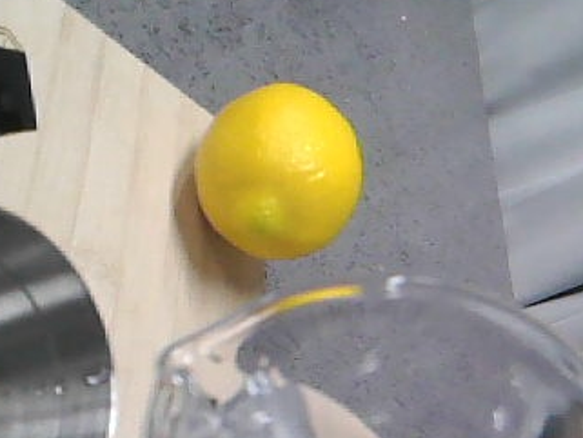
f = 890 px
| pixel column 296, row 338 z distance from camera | 0.12 m |
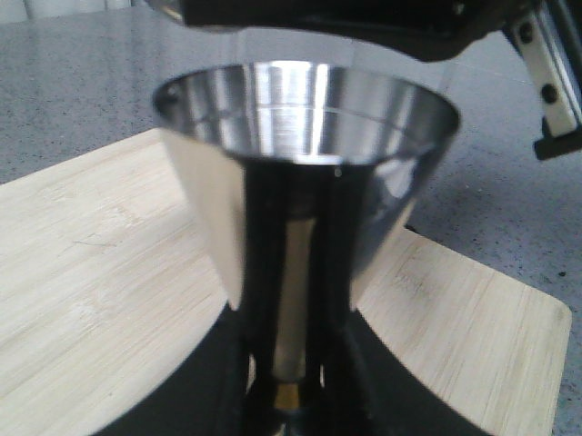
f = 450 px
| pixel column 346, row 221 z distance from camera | 0.07 m |
